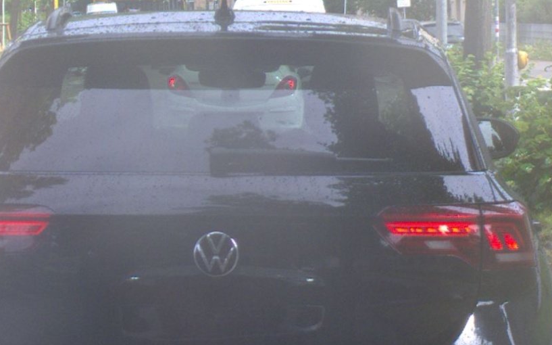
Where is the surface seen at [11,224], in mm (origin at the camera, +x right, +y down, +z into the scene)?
(-635, 123, 5574)

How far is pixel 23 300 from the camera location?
5533mm

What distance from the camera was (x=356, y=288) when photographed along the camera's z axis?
5.59 meters

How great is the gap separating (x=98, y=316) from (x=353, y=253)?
0.62 m

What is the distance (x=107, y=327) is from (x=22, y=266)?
0.25 metres

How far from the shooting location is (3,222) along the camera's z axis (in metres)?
5.45

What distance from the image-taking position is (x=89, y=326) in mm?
5481

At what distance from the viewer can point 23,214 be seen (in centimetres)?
547

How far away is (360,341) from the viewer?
5.51 metres

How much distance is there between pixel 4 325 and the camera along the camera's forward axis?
5.51m

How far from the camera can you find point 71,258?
546cm

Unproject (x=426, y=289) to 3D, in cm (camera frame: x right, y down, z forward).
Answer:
(36, 28, 560)

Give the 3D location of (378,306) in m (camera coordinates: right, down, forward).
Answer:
(0.24, 0.31, 5.47)

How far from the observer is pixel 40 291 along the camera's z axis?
556cm
